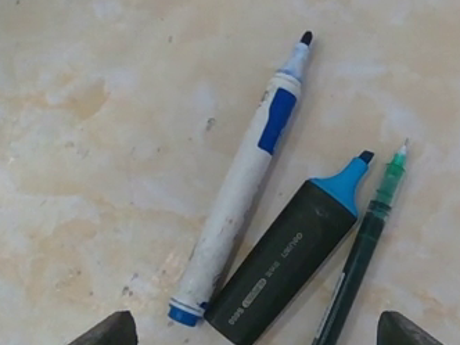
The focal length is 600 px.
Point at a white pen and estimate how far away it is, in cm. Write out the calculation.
Location: (218, 240)
Edges: (181, 322), (310, 32)
Apparent size = √((310 - 181)² + (322 - 32)²) = 317 px
Physical size ≈ 13.8 cm
Distance from the camera = focal length · physical size / apparent size = 600 · 13.8 / 317 = 26.1 cm
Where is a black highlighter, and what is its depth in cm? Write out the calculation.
Location: (315, 219)
Edges: (222, 334), (370, 153)
Apparent size = √((370 - 222)² + (334 - 153)²) = 234 px
Physical size ≈ 9.9 cm
Distance from the camera = focal length · physical size / apparent size = 600 · 9.9 / 234 = 25.4 cm
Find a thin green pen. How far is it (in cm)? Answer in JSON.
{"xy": [373, 225], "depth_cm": 25.6}
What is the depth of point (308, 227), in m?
0.25
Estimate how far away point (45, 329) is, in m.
0.26
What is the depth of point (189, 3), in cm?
27.7
